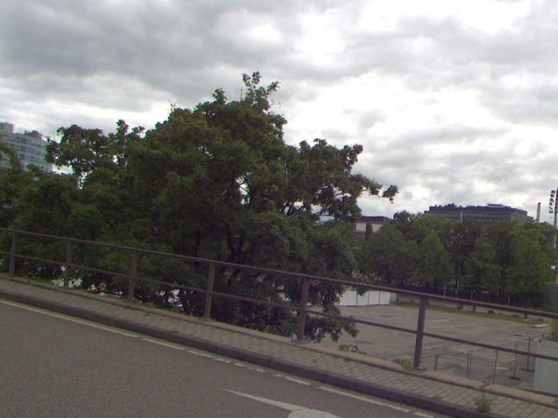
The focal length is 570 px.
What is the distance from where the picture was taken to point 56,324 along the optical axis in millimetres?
9540

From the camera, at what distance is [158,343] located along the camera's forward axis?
344 inches

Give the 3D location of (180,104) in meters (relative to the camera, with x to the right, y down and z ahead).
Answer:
(-2.58, -2.71, 16.64)

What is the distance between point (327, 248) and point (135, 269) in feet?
12.3

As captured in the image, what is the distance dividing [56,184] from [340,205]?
264 inches

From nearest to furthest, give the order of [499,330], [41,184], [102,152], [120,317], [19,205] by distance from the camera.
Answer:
[120,317], [41,184], [19,205], [102,152], [499,330]

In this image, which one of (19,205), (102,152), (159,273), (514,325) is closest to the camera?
(159,273)

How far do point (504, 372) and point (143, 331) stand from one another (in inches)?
1060

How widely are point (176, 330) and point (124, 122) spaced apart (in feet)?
38.7

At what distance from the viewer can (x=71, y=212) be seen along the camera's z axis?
14265 mm

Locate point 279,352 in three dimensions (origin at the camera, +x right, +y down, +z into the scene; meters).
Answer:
(0.01, 1.98, 8.13)

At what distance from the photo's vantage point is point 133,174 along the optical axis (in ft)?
48.6

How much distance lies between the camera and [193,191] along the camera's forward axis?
12.0 m

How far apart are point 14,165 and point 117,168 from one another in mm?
2674

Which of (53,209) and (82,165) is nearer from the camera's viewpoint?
(53,209)

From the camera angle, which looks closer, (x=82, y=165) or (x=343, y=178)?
(x=343, y=178)

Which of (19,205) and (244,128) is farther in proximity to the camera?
(19,205)

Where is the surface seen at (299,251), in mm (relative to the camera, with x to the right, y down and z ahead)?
(415, 817, 11305)

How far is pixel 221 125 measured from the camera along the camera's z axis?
1301 centimetres

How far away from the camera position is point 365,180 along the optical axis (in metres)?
15.6

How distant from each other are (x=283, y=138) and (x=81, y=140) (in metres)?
5.99

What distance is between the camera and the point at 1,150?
16.3 meters

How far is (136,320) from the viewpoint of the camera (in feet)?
32.6
